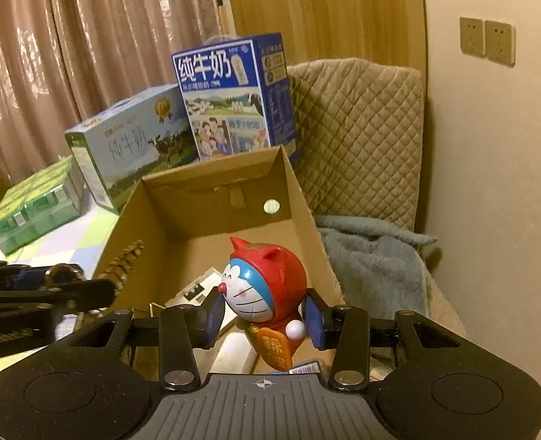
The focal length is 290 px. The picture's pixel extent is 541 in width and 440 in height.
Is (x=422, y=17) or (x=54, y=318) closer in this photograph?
(x=54, y=318)

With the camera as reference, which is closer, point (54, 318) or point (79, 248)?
point (54, 318)

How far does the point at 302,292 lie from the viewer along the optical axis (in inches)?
5.05

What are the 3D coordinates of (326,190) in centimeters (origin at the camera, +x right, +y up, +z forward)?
(14.2, 7.6, 72.6)

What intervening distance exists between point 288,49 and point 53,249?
69.6 cm

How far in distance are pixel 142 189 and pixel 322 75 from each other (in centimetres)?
45.9

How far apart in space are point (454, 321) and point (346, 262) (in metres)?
0.328

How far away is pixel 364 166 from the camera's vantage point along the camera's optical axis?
27.67 inches

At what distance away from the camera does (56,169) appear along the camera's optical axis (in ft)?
2.060

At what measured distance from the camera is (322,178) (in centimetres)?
70.9

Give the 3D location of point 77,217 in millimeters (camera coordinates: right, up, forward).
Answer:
(-462, 8, 586)

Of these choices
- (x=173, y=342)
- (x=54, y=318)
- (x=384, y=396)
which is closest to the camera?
(x=384, y=396)

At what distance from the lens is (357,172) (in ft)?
2.326

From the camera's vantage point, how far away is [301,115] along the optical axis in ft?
2.052

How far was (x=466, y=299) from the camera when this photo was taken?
2.204 feet

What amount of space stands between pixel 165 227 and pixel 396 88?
0.597m

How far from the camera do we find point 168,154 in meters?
0.638

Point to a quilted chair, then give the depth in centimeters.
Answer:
(357,135), 66.3 centimeters

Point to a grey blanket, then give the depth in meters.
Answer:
(373, 255), 0.665 meters

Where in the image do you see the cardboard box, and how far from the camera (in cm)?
(203, 220), 44.3 cm
